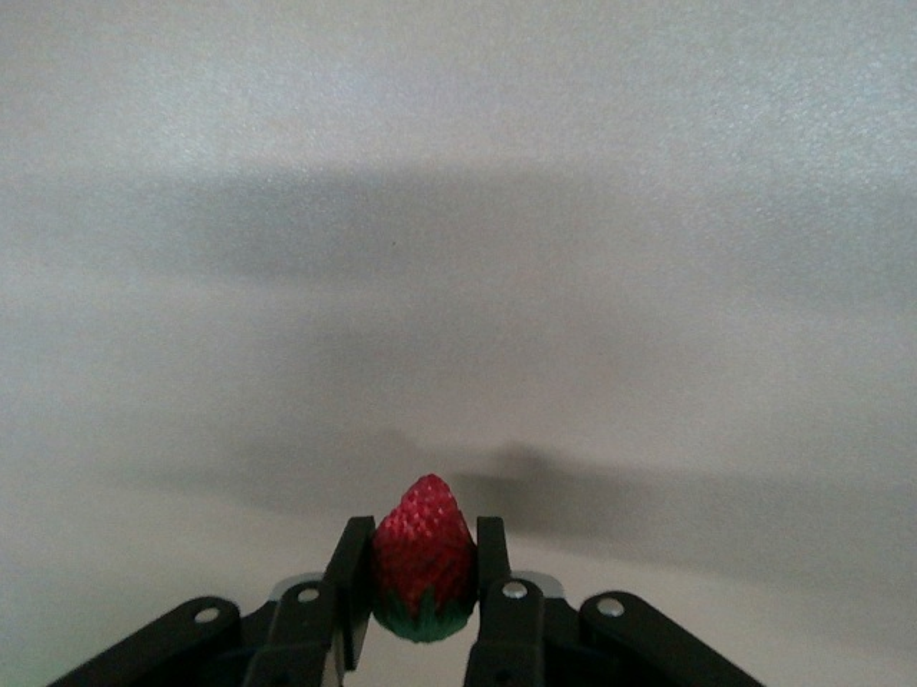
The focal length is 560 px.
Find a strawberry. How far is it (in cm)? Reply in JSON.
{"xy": [424, 551], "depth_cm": 13.7}
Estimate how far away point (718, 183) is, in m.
0.143
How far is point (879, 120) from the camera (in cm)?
13.2
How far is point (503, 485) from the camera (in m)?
0.181
